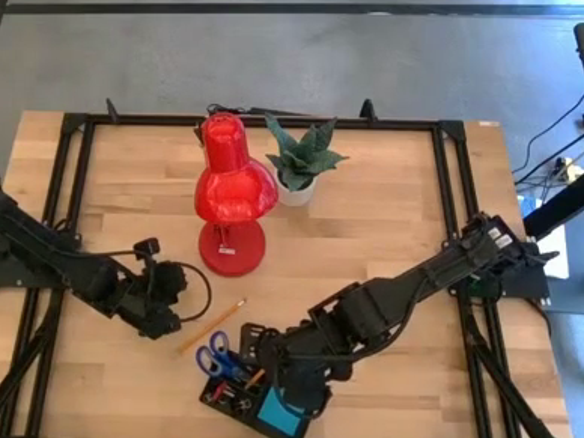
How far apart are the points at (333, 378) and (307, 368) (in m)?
0.17
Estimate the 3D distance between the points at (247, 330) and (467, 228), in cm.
34.5
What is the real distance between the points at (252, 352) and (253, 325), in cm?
3.9
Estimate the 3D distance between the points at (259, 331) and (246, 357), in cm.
4.2
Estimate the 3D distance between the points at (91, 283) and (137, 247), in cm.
17.7
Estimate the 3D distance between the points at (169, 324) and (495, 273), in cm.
55.0
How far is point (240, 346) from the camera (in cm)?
68.7
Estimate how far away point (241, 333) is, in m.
0.70
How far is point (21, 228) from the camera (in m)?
0.69
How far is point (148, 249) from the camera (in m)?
0.90
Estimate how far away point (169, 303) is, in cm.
89.5
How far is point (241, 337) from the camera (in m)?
0.69
